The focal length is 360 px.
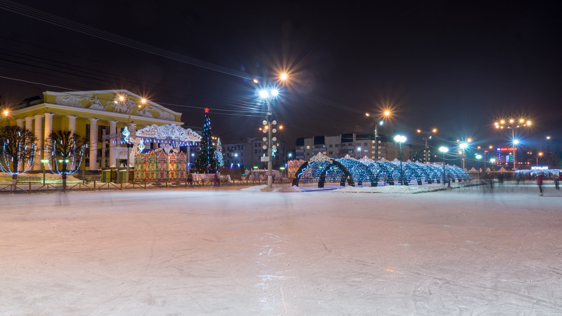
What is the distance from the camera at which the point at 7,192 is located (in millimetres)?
28906

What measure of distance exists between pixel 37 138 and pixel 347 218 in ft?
178

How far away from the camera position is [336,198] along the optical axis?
67.0 feet

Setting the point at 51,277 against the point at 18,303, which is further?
the point at 51,277

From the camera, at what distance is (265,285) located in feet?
15.4

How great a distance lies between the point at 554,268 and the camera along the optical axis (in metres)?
5.42

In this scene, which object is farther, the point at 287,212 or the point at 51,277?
the point at 287,212

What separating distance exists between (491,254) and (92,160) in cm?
6670

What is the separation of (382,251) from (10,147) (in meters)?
53.1

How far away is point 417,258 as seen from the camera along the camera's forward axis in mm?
6121

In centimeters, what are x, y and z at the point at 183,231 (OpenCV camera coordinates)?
(-248, 187, 912)

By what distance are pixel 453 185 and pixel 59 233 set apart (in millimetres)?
36188

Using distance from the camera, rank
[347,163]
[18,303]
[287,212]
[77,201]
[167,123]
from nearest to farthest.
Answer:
[18,303]
[287,212]
[77,201]
[347,163]
[167,123]

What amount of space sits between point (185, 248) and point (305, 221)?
15.3 feet

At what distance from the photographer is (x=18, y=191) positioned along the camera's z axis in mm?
29641

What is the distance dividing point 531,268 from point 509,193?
75.2 ft

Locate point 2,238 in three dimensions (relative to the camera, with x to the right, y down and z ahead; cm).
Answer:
(-643, 186, 827)

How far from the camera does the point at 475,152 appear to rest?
2820 inches

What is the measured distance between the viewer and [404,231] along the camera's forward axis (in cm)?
891

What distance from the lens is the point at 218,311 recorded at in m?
3.88

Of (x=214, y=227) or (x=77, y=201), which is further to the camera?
(x=77, y=201)

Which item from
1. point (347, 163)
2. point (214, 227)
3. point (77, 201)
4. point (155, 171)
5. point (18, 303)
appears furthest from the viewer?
point (155, 171)

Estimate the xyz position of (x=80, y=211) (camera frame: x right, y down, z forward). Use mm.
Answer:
(-8038, 2130, 14320)
